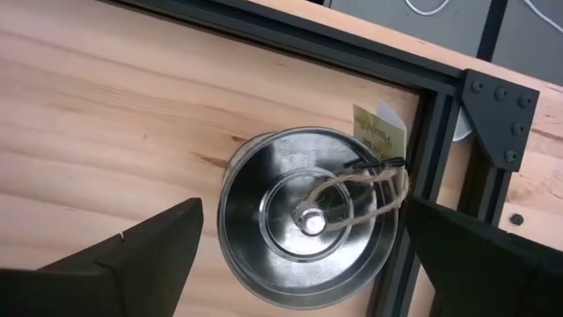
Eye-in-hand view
finger alignment to the silver-grey cylinder holder at (309,216):
0.1 centimeters to the right, then 0.5 centimeters down
the black frame rail at (435,132) offset from gripper (L/R):
10.0 centimeters to the right
forward gap from the jaw tips along the tool axis to the black frame rail at (435,132):
9.9 centimeters
